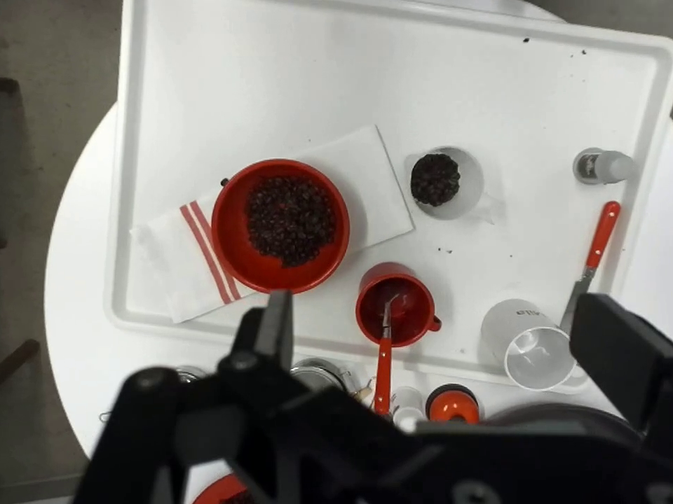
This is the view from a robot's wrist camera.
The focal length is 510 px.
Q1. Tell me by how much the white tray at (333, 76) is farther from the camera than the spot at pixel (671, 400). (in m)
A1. 0.52 m

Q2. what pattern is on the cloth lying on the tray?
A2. red stripes on white

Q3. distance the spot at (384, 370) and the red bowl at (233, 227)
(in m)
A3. 0.26 m

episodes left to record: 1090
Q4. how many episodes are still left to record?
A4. 1090 episodes

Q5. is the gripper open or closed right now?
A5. the gripper is open.

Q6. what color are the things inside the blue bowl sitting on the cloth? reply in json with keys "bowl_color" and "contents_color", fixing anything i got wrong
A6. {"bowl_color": "red, not blue", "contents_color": "dark, almost black"}

